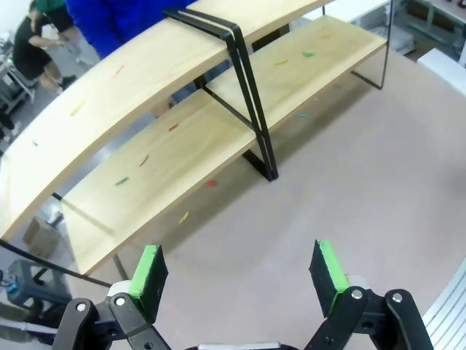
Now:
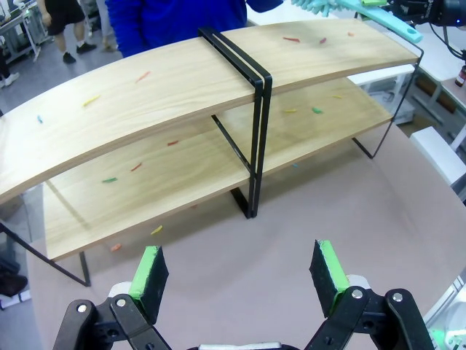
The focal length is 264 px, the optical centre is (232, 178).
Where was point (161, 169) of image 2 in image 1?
[168, 155]
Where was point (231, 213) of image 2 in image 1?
[253, 180]
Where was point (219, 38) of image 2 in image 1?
[184, 12]
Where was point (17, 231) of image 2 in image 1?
[61, 264]
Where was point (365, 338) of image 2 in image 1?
[421, 276]
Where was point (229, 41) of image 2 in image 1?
[194, 11]
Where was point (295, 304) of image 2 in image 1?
[340, 256]
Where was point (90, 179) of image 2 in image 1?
[104, 186]
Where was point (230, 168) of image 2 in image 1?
[234, 133]
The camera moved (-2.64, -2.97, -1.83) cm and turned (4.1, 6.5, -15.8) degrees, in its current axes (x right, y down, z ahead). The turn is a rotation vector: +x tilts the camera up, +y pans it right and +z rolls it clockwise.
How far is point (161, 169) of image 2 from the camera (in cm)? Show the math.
In image 1: (168, 155)
Lens distortion: small
Without the rotation = (168, 155) rotated by (-4.1, -6.5, 15.8) degrees = (143, 152)
Shift in x = 143 - 161 = -18 px
Pixels from centre = 143 - 232 = -89 px
Depth = (focal length · move right - pixels from centre · move ahead) / shift = (264 · (-2.64) - (-89) · (-1.83)) / (-18) = (-696.96 - 162.87) / (-18) = -859.83 / (-18) = 47.8 cm
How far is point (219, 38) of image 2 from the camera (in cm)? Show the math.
In image 1: (184, 12)
Lens distortion: too large to triangulate
Depth ≈ 38.8 cm
